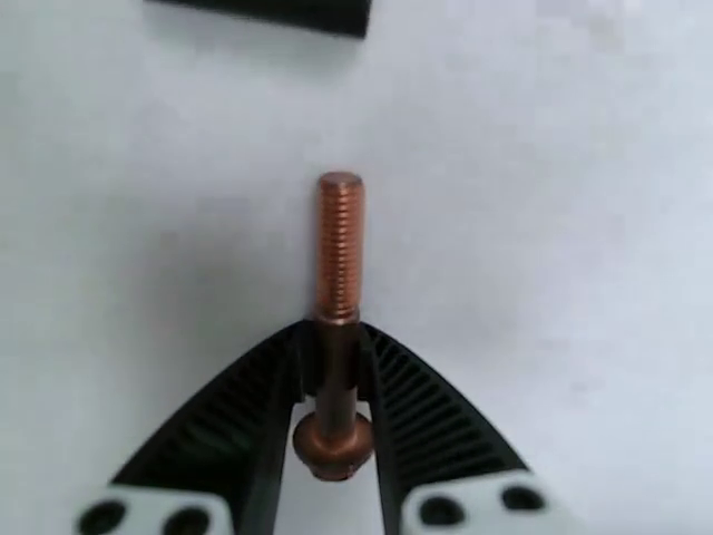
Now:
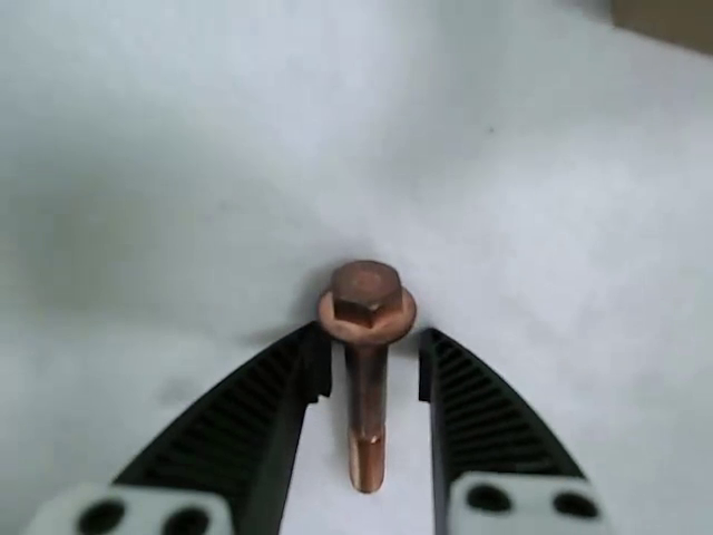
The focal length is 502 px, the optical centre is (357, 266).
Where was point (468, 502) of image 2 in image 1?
on the gripper
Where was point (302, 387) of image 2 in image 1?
on the gripper
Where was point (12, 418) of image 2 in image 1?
out of view
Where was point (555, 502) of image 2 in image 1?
on the gripper
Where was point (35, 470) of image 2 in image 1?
out of view
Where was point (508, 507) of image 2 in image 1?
on the gripper
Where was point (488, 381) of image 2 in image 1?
on the gripper
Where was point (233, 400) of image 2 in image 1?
on the gripper
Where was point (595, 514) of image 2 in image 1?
on the gripper
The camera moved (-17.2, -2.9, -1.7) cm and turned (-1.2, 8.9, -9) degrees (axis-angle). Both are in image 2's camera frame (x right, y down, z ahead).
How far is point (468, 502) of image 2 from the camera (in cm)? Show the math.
Match in image 1: it moves with the camera, so can't triangulate
Depth by eye ~ 7.5 cm
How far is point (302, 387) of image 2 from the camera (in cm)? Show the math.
Match in image 1: it moves with the camera, so can't triangulate
Depth by eye ~ 11.7 cm
